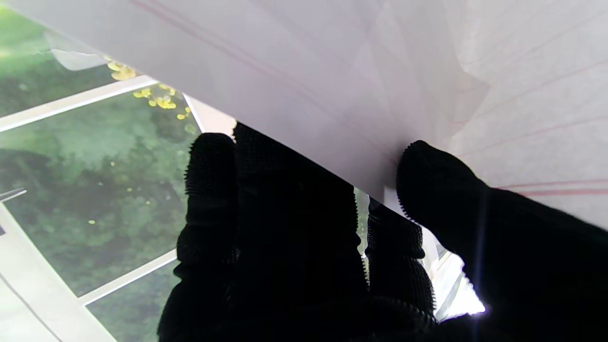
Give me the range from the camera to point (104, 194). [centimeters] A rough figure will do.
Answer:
30 cm from the camera.
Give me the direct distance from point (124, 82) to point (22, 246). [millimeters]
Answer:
About 214 mm.
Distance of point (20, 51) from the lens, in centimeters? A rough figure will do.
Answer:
26 cm.
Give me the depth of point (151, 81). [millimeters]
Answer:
Depth: 310 mm.
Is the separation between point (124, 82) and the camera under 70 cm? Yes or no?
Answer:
yes
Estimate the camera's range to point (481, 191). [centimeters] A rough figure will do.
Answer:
7 cm from the camera.
